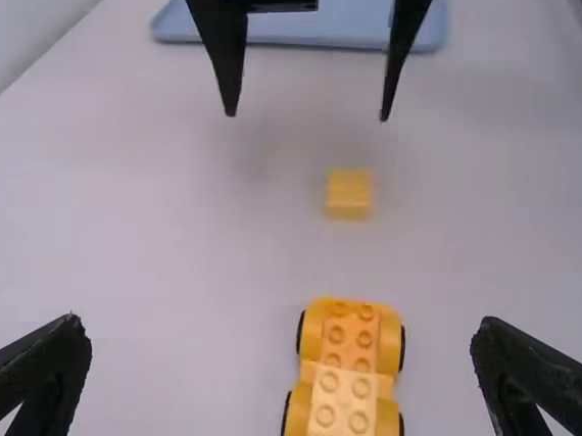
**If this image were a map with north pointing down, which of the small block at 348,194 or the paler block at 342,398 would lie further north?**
the paler block

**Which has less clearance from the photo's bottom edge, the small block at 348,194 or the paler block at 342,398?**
the paler block

